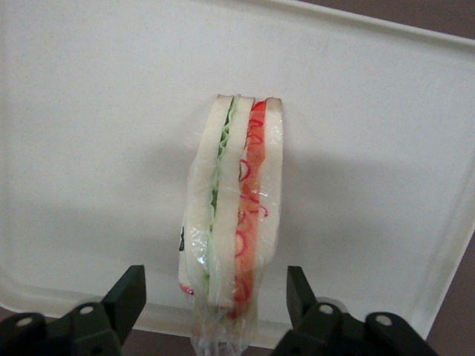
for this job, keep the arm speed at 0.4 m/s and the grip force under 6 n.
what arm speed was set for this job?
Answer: 0.4 m/s
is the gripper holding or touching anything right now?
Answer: no, its fingers are open and don't seem to be holding anything.
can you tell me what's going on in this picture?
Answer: a wrapped sandwich with white bread and green and reddish fillings sits in a pale, shallow tray. two black gripper fingers poke in from the bottom of the view, and a brownish surface shows around the tray's edges.
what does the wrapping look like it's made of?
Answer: it looks like thin, clear plastic.
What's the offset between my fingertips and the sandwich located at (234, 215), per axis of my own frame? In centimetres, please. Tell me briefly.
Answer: 0.9 cm to the right, 3.6 cm up and 0.5 cm back to get there.
